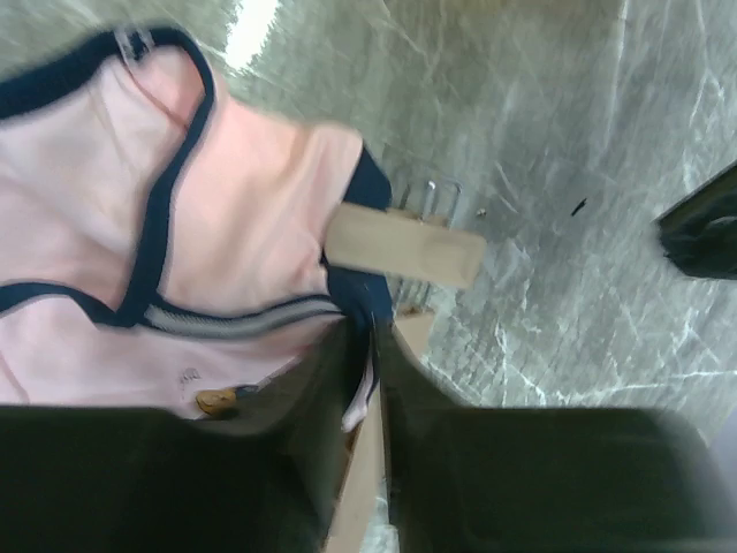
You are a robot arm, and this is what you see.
Q1. Looking at the gripper, is the underwear at (242, 220) off to its left or its right?
A1. left

Q2. Would the underwear at (242, 220) remain out ahead of the end effector after it moves 3 cm forward?
A2. no

